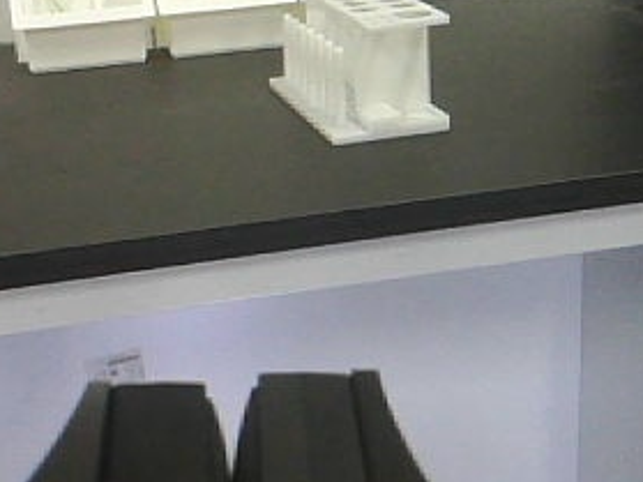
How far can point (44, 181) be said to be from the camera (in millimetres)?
852

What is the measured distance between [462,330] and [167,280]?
57.9 cm

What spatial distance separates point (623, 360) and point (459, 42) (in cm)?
37.2

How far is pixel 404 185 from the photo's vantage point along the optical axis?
2.648 ft

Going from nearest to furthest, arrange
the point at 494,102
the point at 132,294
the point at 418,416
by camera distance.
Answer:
the point at 132,294 < the point at 494,102 < the point at 418,416

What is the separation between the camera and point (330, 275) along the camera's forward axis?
31.23 inches

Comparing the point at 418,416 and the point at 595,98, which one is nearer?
the point at 595,98

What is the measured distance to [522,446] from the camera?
1.345 metres

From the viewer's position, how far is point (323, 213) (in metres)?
0.766

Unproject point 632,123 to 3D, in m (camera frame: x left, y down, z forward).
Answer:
(-0.244, -0.093, 0.919)

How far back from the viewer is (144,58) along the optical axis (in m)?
1.226

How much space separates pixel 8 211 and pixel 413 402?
0.622m

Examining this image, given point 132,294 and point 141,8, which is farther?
point 141,8

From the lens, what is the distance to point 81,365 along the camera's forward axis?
1.167 metres

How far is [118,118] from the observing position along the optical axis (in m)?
1.007

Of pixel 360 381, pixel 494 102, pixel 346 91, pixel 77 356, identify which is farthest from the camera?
pixel 77 356

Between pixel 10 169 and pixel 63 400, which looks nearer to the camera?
pixel 10 169

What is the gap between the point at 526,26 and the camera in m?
1.291

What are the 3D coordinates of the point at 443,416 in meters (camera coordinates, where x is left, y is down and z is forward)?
(-0.135, 0.195, 1.303)

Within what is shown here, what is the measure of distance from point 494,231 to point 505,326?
1.614 ft

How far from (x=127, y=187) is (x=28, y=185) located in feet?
0.254

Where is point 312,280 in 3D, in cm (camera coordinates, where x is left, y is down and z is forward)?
(0.7, 2.7, 79.1)

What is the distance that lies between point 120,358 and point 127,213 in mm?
425
